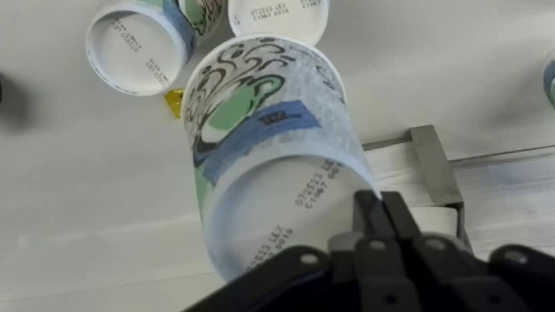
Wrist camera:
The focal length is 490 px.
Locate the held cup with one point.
[268, 126]

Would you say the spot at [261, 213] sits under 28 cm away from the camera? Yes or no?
yes

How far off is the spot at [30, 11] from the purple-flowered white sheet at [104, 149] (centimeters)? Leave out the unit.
can't see any purple-flowered white sheet

